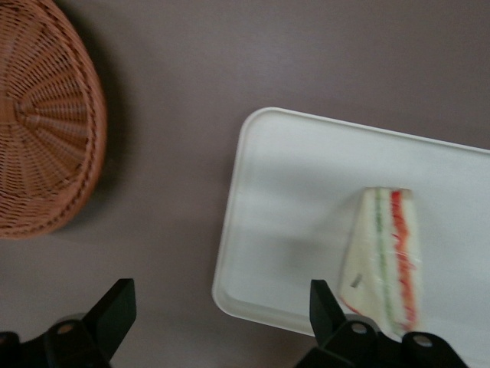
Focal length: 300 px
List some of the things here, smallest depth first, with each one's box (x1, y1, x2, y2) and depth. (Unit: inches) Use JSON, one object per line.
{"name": "wrapped sandwich", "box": [340, 188, 421, 337], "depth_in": 11.1}
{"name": "white plastic tray", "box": [213, 108, 490, 368], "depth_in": 13.3}
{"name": "brown wicker basket", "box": [0, 0, 106, 238], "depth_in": 13.5}

